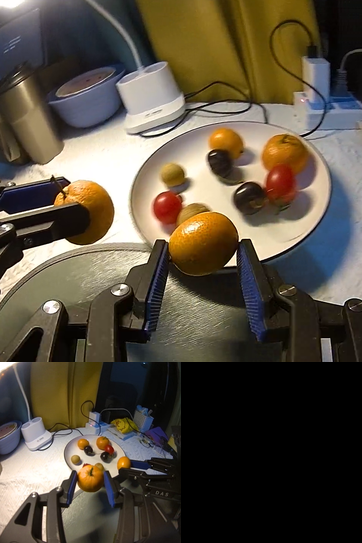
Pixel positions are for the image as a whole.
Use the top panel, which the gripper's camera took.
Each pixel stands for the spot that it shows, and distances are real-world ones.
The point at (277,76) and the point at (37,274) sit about 39.8 cm from each other.
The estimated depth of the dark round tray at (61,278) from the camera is 19.0 cm.
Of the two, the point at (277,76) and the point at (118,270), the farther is the point at (277,76).
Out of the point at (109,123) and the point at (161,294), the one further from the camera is the point at (109,123).
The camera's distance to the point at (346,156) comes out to 21.2 cm.
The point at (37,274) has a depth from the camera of 19.8 cm.
